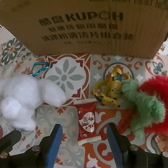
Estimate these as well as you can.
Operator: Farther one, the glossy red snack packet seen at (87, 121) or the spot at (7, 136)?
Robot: The glossy red snack packet seen at (87, 121).
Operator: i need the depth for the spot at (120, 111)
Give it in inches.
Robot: 6.2 in.
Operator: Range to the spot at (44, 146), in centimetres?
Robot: 7.6 cm.
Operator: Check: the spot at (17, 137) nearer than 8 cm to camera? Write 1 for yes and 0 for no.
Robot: 0
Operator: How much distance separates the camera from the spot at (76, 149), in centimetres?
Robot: 15.4 cm.
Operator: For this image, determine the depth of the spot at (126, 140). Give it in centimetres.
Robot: 8.3 cm.
